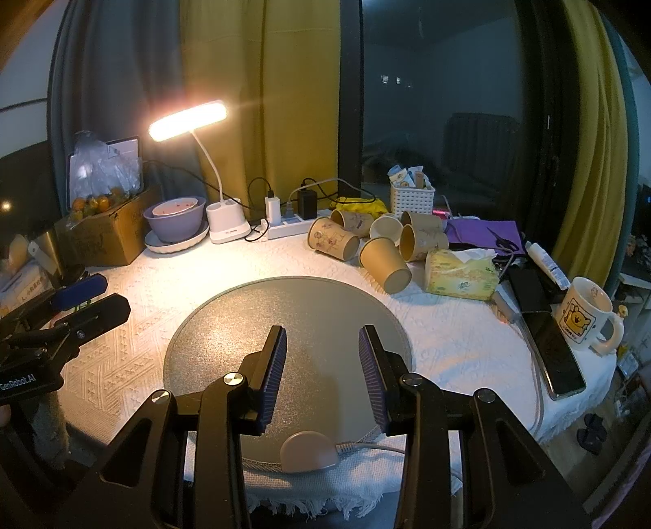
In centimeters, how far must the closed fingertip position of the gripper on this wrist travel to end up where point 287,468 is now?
14.6

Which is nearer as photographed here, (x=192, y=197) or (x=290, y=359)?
(x=290, y=359)

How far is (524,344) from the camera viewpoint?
260 mm

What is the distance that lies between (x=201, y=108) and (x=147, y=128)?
31.6cm

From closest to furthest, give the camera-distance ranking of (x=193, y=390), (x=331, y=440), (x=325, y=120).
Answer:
(x=331, y=440) < (x=193, y=390) < (x=325, y=120)

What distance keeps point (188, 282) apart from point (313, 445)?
0.360 meters

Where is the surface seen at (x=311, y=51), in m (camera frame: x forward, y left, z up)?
(0.397, 0.024, 0.468)

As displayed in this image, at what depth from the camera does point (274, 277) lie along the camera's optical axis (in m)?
0.432

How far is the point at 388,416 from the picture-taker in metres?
0.066

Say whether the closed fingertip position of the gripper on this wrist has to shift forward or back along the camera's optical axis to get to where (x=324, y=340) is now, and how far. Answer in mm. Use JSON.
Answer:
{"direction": "forward", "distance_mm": 178}

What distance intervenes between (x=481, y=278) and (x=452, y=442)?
0.254 m

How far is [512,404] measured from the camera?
0.193 meters

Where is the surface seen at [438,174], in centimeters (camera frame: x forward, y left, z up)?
(72.4, -38.1, 30.1)

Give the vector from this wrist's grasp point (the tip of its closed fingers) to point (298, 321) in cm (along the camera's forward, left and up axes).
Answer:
(20.9, 3.3, -4.0)

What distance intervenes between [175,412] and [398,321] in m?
0.311

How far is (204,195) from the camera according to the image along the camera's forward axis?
0.586 meters

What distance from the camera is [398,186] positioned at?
545mm

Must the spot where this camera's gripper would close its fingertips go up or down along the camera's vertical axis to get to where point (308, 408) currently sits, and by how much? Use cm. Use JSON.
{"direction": "down", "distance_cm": 10.8}

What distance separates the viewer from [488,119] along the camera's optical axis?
2.122ft

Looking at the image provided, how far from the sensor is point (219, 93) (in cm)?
42.2

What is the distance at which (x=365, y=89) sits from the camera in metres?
0.538

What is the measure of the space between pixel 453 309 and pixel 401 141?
1.720 feet

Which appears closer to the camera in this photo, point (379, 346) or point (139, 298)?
point (379, 346)

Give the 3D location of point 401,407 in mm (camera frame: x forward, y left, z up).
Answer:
(69, -26, -46)

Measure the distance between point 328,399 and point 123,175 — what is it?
667 millimetres

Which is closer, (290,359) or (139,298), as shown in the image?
(290,359)

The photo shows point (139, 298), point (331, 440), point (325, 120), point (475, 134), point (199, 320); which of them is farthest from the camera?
point (475, 134)
